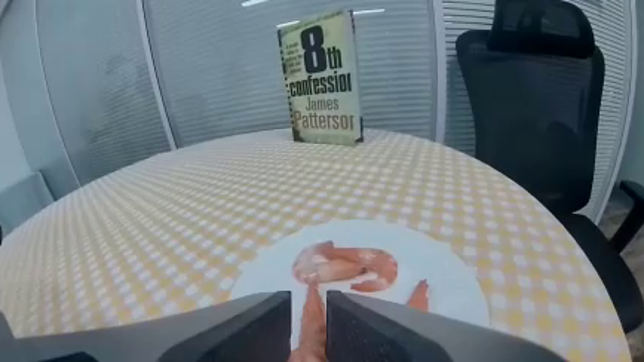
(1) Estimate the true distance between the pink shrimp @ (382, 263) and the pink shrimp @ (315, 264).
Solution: 5 cm
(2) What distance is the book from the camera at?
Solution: 39 cm
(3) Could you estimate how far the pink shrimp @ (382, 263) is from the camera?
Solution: 14 cm
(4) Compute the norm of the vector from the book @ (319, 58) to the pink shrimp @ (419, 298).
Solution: 41 cm
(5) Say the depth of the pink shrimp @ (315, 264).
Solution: 15 cm
